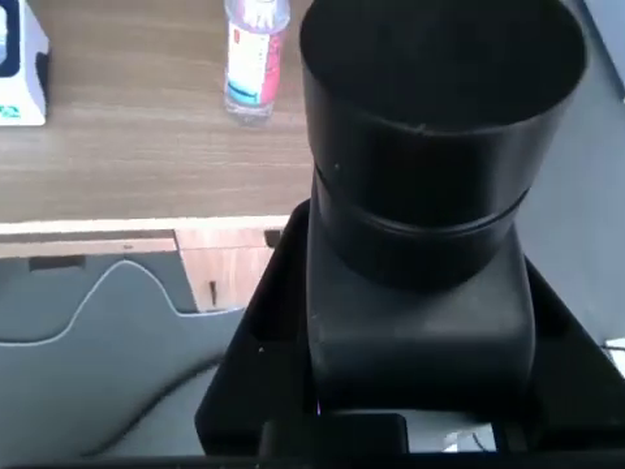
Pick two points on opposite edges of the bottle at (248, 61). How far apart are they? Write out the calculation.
Physical size ≈ 5.3 cm
Opposite edges: (227, 61), (279, 62)
Apparent size = √((279 - 227)² + (62 - 61)²) = 52 px
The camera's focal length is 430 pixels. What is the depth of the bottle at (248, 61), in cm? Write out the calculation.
Distance from the camera = focal length · physical size / apparent size = 430 · 5.3 / 52 = 43.8 cm
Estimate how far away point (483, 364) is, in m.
0.070
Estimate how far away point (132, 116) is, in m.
0.480
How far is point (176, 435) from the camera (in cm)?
100.1
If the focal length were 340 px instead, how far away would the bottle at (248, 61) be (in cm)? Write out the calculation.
Distance from the camera = focal length · physical size / apparent size = 340 · 5.3 / 52 = 34.7 cm
